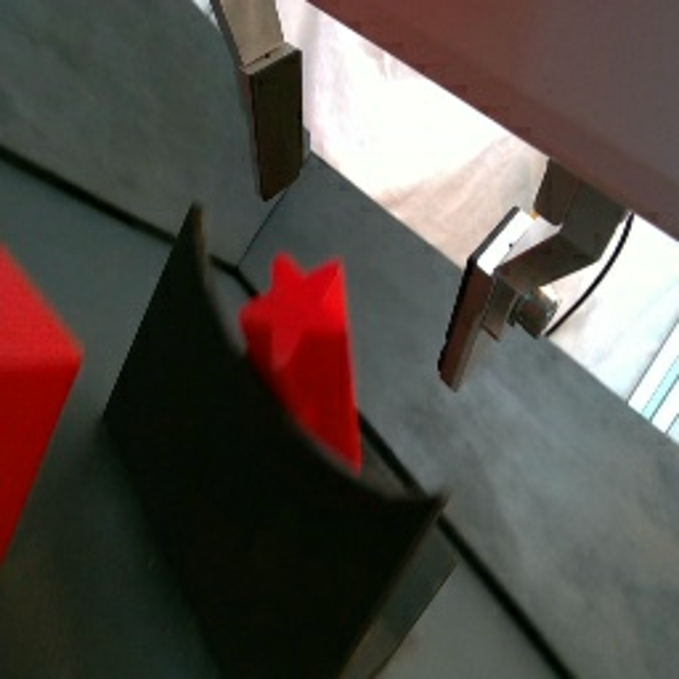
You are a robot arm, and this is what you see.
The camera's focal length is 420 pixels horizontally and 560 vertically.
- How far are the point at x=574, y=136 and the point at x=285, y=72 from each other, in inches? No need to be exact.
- 4 inches
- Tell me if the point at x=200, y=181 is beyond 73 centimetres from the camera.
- no
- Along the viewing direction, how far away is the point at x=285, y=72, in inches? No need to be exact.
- 5 inches
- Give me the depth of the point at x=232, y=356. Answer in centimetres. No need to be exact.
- 13 centimetres
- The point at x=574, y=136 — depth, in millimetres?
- 65 millimetres
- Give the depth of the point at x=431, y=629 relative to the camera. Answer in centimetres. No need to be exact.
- 21 centimetres
